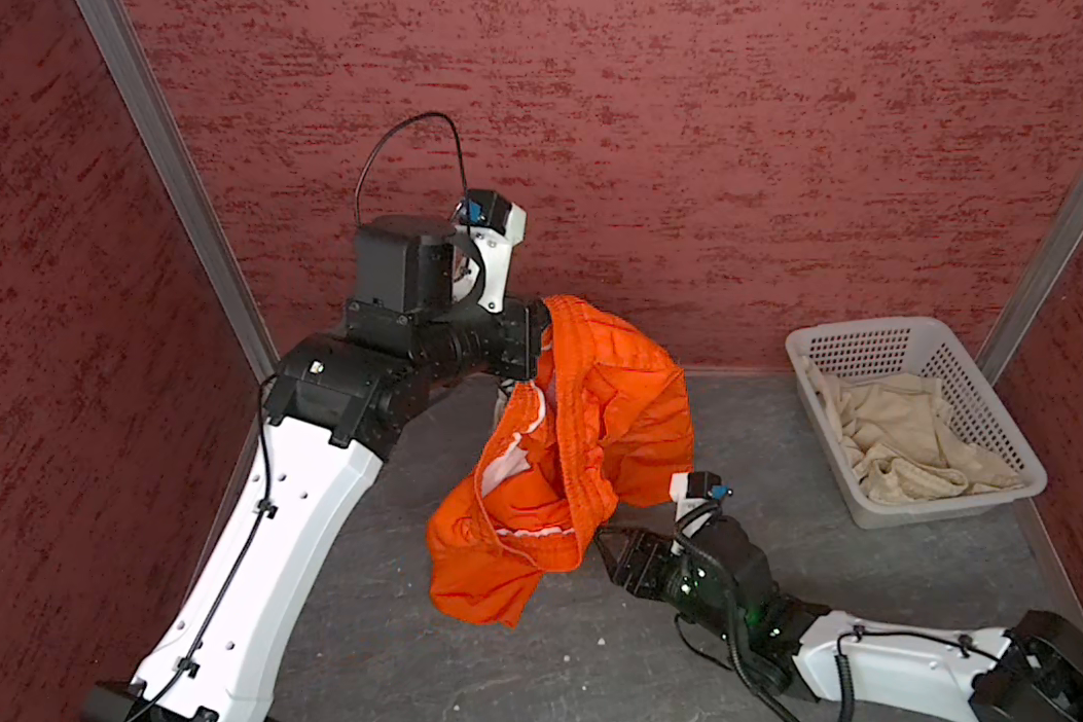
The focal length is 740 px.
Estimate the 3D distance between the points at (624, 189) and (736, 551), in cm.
55.8
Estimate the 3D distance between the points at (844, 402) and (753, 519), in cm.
24.3
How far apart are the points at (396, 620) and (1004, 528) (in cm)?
85.1
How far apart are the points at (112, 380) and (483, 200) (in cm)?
56.1
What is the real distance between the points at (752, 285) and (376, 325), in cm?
74.5
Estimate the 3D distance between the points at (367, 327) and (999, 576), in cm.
89.9
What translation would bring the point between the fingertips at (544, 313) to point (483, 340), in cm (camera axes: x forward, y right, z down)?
-11.3, -4.0, 4.2
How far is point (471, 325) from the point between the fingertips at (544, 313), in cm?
13.4
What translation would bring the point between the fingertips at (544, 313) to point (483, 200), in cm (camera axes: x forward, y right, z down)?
-11.8, -4.0, -6.8
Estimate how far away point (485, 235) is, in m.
0.589
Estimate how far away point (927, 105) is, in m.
0.922
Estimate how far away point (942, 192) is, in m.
1.014
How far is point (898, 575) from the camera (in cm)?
100.8
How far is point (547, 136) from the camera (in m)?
0.946
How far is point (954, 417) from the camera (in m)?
1.131
